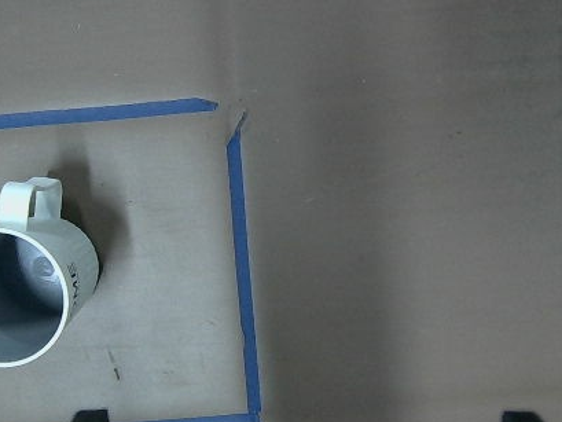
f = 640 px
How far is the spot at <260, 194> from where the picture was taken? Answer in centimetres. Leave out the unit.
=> 46.3
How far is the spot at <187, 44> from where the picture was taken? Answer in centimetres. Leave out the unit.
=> 44.6
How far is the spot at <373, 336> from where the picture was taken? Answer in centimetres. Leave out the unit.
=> 48.1
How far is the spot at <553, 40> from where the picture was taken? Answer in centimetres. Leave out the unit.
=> 46.0
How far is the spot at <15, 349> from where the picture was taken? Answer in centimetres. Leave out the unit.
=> 39.3
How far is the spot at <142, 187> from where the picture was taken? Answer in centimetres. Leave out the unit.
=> 45.7
